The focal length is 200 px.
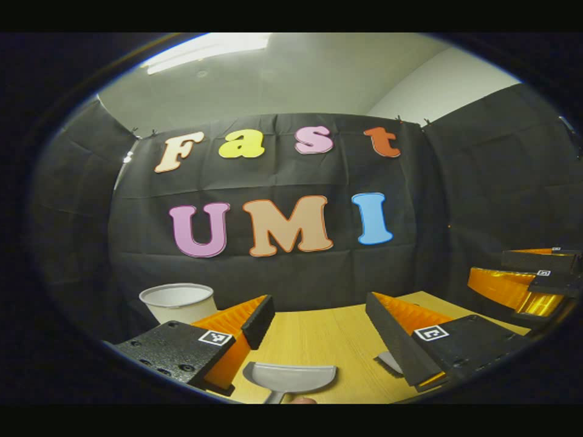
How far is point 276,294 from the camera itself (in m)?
0.538

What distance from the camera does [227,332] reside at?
71 mm

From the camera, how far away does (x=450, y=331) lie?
0.141 ft

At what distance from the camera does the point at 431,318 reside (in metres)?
0.062

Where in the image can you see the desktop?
[322,339]

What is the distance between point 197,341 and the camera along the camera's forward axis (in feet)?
0.176
